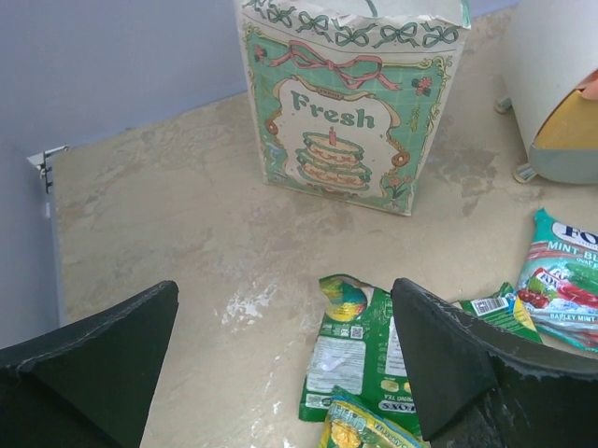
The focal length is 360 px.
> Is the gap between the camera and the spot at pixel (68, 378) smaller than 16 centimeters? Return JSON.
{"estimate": true}
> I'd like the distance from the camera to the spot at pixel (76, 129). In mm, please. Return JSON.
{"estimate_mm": 569}
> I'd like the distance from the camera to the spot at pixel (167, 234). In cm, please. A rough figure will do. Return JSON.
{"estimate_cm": 50}
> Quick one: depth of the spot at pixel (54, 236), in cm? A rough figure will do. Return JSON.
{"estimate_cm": 51}
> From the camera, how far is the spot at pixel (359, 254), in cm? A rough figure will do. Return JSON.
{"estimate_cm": 47}
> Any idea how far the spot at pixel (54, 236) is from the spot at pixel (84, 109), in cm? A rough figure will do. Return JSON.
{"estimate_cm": 20}
